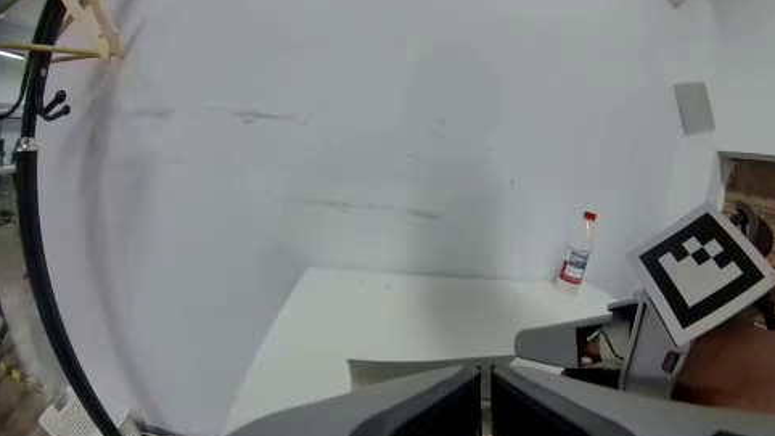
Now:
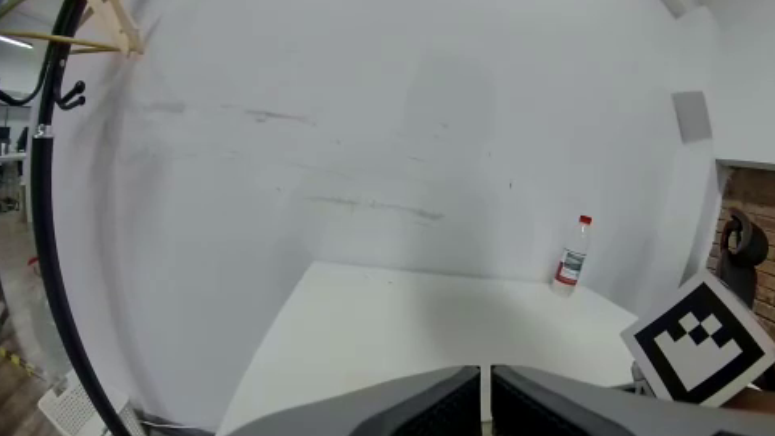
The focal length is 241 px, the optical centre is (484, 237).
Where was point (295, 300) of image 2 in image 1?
[289, 309]
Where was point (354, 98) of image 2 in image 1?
[346, 96]
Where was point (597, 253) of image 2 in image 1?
[602, 250]
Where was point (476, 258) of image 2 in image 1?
[478, 258]
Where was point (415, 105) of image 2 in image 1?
[410, 100]
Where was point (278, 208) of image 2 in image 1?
[271, 212]
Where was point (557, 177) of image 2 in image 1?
[559, 173]
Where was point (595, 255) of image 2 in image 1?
[600, 252]
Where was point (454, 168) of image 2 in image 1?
[452, 165]
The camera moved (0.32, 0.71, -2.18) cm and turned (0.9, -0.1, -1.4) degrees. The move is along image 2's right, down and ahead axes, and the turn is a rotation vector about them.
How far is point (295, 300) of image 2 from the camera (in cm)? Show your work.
In image 1: (289, 309)
Lens distortion: too large to triangulate
Estimated depth: about 31.7 cm
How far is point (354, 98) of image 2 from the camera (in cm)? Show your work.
In image 1: (346, 96)
Lens distortion: too large to triangulate
Estimated depth: about 43.0 cm
